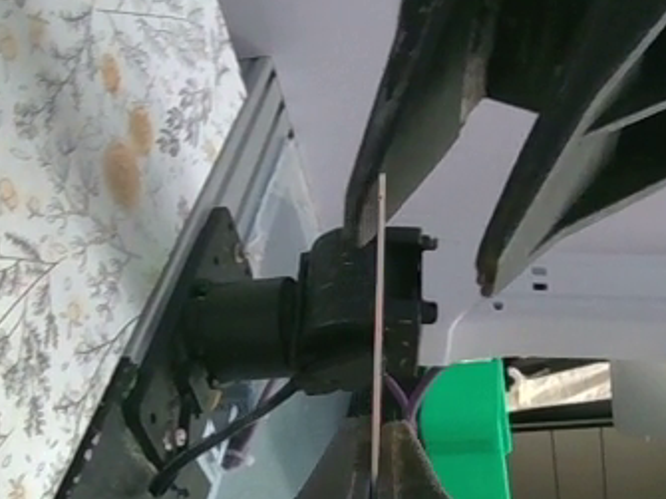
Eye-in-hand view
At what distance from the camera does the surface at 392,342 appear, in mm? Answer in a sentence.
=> The surface at 392,342 is at a depth of 465 millimeters.
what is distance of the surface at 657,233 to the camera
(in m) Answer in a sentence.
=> From the lens, the surface at 657,233 is about 0.80 meters away.
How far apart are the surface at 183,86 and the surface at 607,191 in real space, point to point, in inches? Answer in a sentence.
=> distance from the surface at 183,86 to the surface at 607,191 is roughly 17 inches
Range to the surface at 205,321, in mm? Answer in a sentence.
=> The camera sees the surface at 205,321 at a depth of 516 millimeters.
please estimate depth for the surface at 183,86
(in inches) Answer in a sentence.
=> Relative to the camera, the surface at 183,86 sits at a depth of 23 inches.
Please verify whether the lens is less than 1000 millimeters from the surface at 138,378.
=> yes
